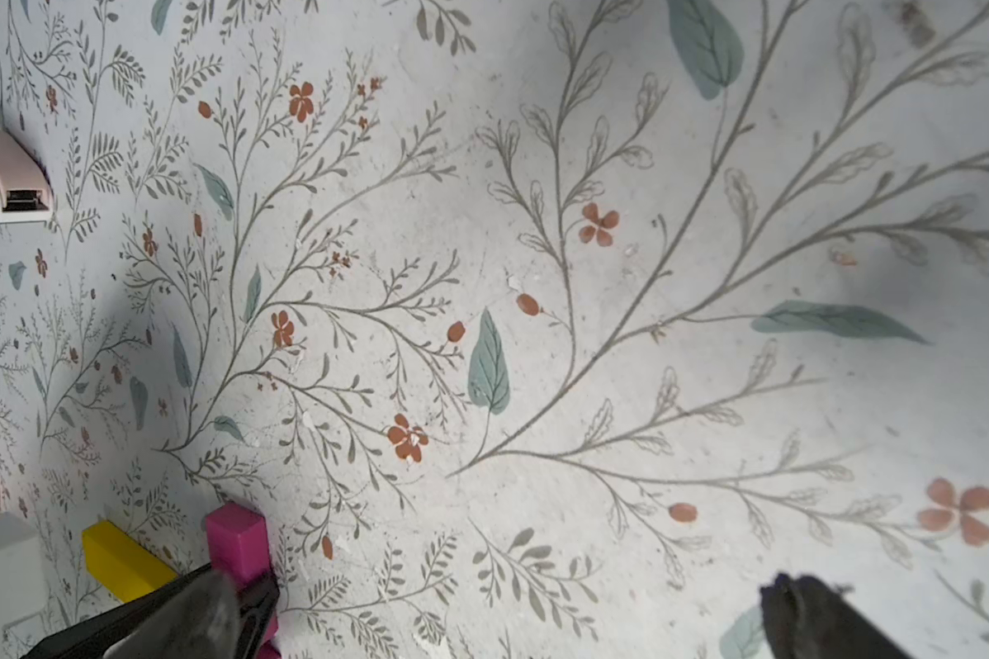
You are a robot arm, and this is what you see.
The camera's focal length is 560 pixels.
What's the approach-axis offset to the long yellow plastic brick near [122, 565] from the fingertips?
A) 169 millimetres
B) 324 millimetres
A
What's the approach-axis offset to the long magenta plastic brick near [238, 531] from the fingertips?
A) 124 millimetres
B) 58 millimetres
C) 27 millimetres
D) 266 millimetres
A
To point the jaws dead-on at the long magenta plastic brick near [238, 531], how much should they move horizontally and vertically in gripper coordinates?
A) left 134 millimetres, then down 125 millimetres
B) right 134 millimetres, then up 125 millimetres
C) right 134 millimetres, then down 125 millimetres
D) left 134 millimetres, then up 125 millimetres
A
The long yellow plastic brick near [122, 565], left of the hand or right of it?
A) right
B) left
B
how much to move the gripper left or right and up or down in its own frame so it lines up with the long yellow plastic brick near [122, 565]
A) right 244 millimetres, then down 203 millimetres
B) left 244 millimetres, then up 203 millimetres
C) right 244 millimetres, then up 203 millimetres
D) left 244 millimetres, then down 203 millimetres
D
